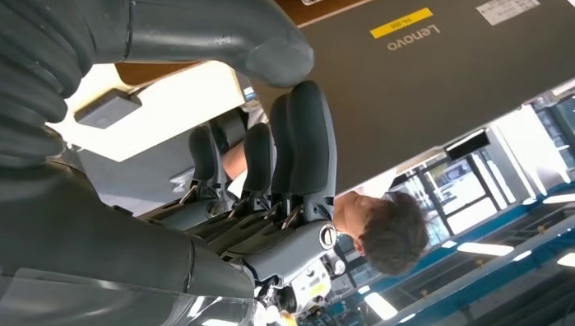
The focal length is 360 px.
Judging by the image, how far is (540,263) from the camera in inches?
144.68

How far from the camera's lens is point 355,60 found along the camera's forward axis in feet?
1.21

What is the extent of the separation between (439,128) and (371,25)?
139mm

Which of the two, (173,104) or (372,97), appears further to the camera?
(173,104)

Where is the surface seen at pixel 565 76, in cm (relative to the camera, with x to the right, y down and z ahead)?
(26.9, -8.3, 32.7)

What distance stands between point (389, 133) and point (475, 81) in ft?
0.34

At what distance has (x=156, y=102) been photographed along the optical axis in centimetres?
57.9

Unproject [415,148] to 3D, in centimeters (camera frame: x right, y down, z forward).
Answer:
(11.8, -1.3, 32.1)

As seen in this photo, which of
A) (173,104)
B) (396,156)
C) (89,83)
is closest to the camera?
(396,156)

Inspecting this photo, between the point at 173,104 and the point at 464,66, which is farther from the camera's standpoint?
the point at 173,104

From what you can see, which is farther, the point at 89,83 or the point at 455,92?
the point at 89,83

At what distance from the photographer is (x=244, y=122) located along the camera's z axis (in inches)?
41.44

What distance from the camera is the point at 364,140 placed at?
1.084 ft

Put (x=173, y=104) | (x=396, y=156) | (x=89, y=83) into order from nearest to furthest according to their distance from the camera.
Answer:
(x=396, y=156), (x=89, y=83), (x=173, y=104)

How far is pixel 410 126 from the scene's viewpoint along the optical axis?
330mm

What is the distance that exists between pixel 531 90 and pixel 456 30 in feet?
0.32

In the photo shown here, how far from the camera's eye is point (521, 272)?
367.0cm

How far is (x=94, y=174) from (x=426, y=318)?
3.40 metres

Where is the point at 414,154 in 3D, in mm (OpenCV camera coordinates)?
(116, -8, 319)

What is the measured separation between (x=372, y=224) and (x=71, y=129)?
0.73 m

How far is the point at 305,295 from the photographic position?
77.52 inches

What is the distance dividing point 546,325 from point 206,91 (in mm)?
3762

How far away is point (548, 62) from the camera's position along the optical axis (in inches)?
13.18
